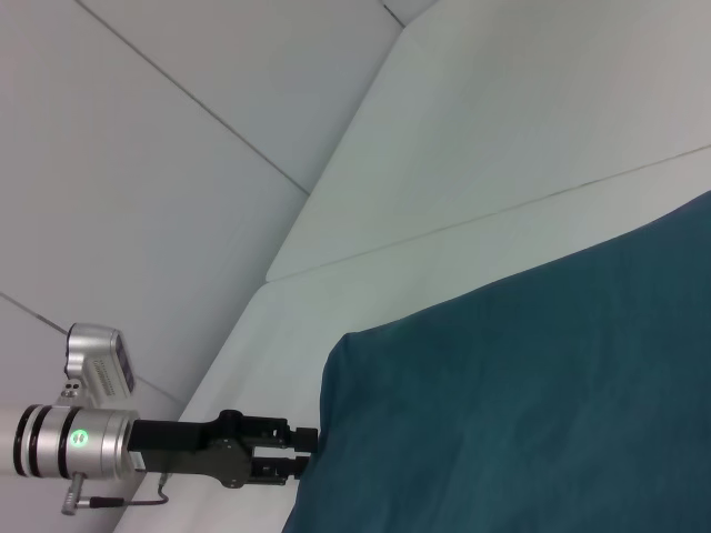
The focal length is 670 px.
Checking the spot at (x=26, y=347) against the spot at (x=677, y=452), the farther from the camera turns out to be the spot at (x=26, y=347).
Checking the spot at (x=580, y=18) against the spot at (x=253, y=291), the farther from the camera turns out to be the spot at (x=253, y=291).
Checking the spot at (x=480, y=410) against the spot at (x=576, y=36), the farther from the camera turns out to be the spot at (x=576, y=36).
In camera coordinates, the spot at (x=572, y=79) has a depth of 692 millimetres.
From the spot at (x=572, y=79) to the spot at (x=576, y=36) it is 88 millimetres.
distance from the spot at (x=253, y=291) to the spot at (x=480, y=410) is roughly 710 millimetres
